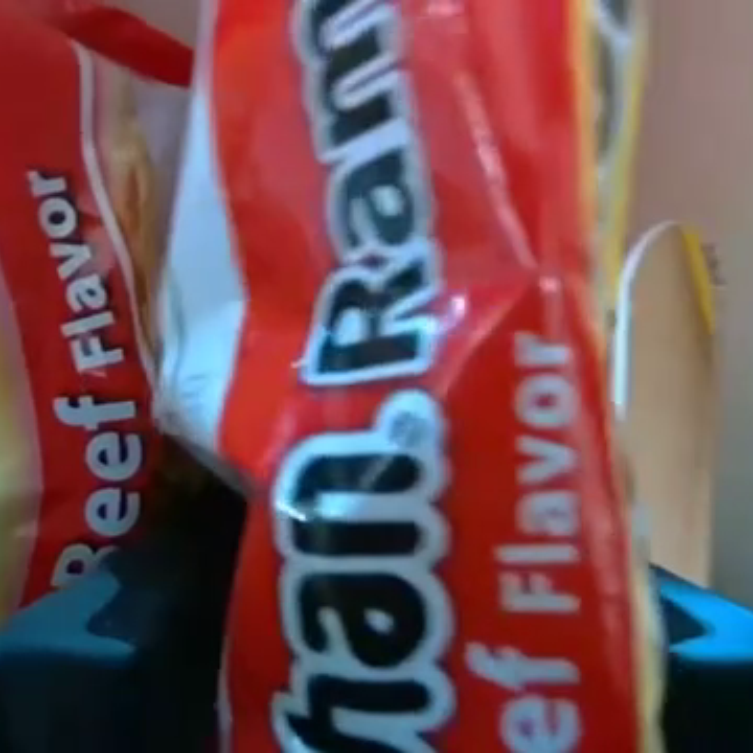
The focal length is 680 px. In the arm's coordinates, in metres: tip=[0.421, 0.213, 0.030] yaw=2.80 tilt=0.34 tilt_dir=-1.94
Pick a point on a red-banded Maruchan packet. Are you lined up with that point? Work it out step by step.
Red-banded Maruchan packet: pixel (379, 369)
Where the gripper would land: (348, 501)
Error right in the picture ≈ -0.003 m
Error up in the picture ≈ 0.021 m
Picture right, in the arm's axes = (cos(yaw), sin(yaw)) = (cos(2.80), sin(2.80)) = (-0.942, 0.335)
Picture up, in the arm's axes = (-sin(yaw), cos(yaw)) = (-0.335, -0.942)
Move = error right × picture right + error up × picture up = -0.003 × (-0.942, 0.335) + 0.021 × (-0.335, -0.942) = (-0.004, -0.021) m
Goal = tip + move = (0.421, 0.213) + (-0.004, -0.021) = (0.417, 0.192) m
Length of the move = √((-0.004)² + (-0.021)²) = 0.021 m
Lined up (within 0.02 m)? 0.021 ≥ 0.02, so no
